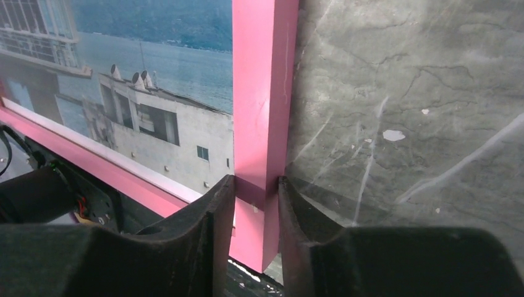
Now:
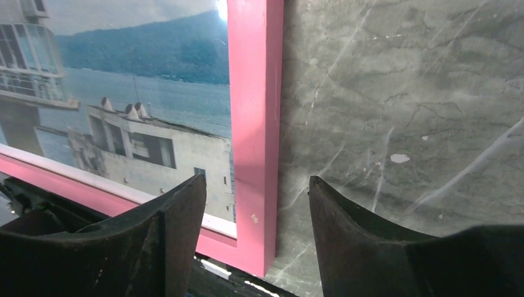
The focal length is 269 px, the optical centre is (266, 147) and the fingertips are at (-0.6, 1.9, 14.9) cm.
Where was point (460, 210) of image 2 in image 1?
[462, 205]
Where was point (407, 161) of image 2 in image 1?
[402, 140]
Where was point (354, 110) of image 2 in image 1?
[343, 74]
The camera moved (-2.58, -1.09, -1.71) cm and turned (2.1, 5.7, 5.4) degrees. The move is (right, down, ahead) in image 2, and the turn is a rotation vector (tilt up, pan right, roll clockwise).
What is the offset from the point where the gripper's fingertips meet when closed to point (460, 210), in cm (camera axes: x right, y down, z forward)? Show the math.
In image 1: (462, 205)
Lens distortion: small
Corrected for the turn = (462, 205) rotated by (-2.1, -5.7, -5.4) degrees = (430, 195)
Disparity in x = 430 − 460 = -30 px
Pixels from centre = 430 − 266 = 164 px
Depth = (focal length × move right − pixels from centre × move ahead) / disparity = (269 × (-2.58) − 164 × (-1.71)) / (-30) = (-694.02 − (-280.44)) / (-30) = -413.58 / (-30) = 13.8 cm
Right of the camera ≈ 10.1 cm
Down from the camera ≈ 3.3 cm
Offset = (right, down, depth) − fingertips = (10.1, 3.3, 13.8) − (-0.6, 1.9, 14.9) = (10.7, 1.4, -1.1) cm
Between the fingers? no
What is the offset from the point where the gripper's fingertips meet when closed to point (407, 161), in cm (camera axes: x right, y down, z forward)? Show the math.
In image 1: (402, 140)
Lens distortion: small
Corrected for the turn = (402, 140) rotated by (-2.1, -5.7, -5.4) degrees = (369, 139)
Disparity in x = 369 − 407 = -38 px
Pixels from centre = 369 − 266 = 103 px
Depth = (focal length × move right − pixels from centre × move ahead) / disparity = (269 × (-2.58) − 103 × (-1.71)) / (-38) = (-694.02 − (-176.13)) / (-38) = -517.89 / (-38) = 13.6 cm
Right of the camera = (x − centre x) × depth / focal length = (407 − 266) × 13.6 / 269 = 7.1 cm
Down from the camera = (y − centre y) × depth / focal length = (161 − 147) × 13.6 / 269 = 0.7 cm
Offset = (right, down, depth) − fingertips = (7.1, 0.7, 13.6) − (-0.6, 1.9, 14.9) = (7.7, -1.2, -1.3) cm
Between the fingers? no
